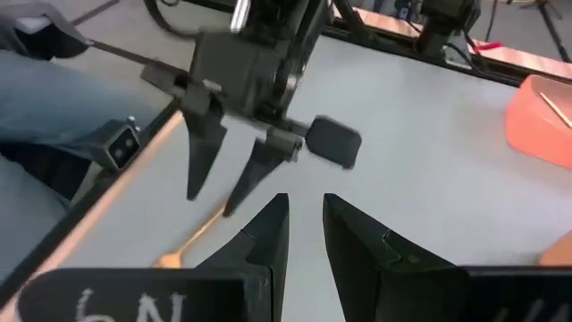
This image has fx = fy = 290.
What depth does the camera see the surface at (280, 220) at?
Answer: 0.083 m.
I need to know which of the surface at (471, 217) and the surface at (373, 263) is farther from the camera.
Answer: The surface at (471, 217).
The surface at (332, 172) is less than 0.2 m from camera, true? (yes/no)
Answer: No.
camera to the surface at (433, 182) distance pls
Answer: 0.401 m.
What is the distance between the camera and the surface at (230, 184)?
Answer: 0.365 m.
